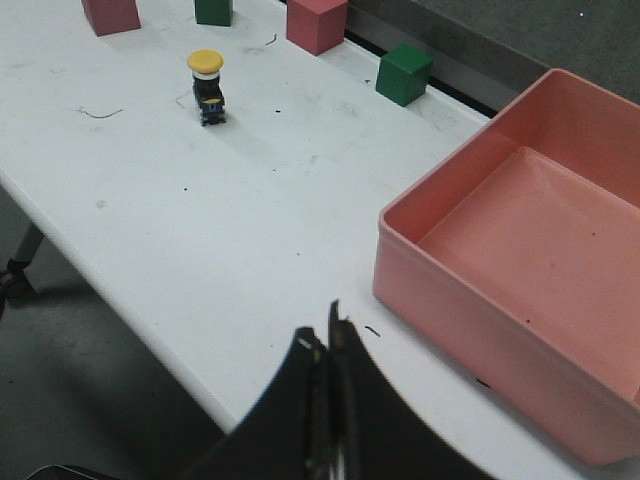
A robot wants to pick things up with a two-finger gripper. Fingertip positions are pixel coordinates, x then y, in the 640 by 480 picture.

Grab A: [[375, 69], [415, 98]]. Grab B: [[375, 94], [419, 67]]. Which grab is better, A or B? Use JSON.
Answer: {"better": "A", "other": "blocked"}

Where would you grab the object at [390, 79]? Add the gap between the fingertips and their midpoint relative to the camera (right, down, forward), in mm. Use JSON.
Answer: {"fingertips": [[368, 67], [427, 98]], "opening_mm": 90, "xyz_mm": [101, -184, 623]}

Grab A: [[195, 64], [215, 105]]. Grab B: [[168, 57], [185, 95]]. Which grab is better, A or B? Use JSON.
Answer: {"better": "A", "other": "slips"}

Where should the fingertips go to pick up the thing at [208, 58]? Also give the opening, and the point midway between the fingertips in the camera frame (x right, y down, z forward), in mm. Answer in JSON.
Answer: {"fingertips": [[181, 85], [234, 82]], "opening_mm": 59, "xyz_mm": [-122, -162, 554]}

